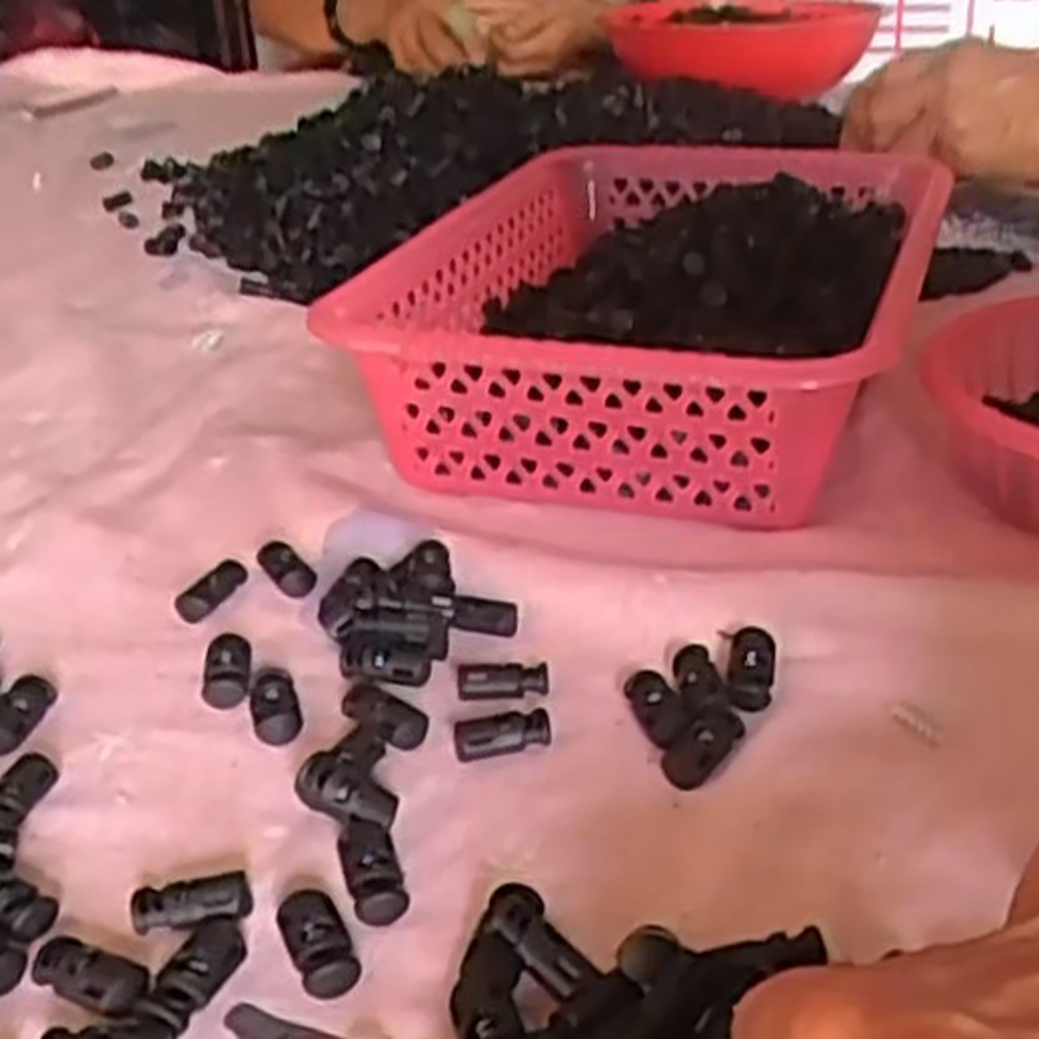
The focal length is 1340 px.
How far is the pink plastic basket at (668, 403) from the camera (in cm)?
59.6
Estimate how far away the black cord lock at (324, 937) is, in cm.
31.5
